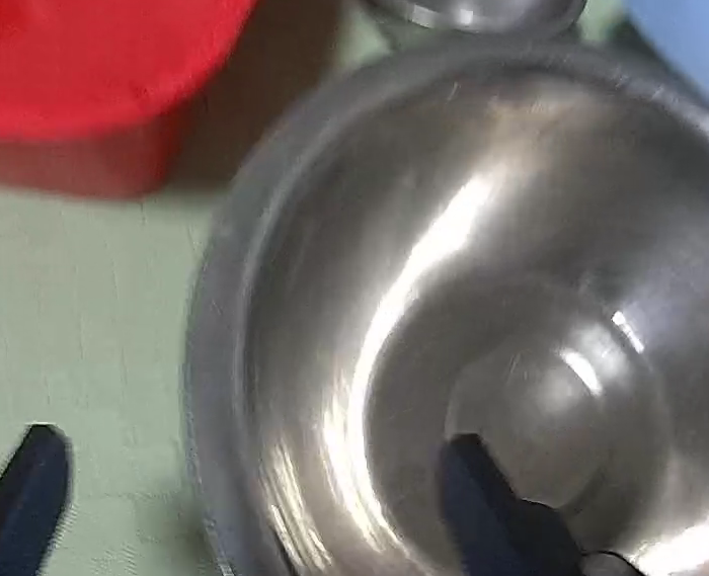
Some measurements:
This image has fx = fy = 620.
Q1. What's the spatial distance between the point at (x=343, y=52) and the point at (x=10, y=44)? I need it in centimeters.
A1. Approx. 18.8cm

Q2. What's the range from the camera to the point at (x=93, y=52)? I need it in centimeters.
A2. Approx. 29.5cm

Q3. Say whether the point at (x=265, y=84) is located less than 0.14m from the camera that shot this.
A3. No

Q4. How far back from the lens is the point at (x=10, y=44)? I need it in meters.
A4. Approx. 0.293m

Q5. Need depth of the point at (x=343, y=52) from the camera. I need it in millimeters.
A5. Approx. 309mm

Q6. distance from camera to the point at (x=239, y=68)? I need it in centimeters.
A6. Approx. 29.8cm

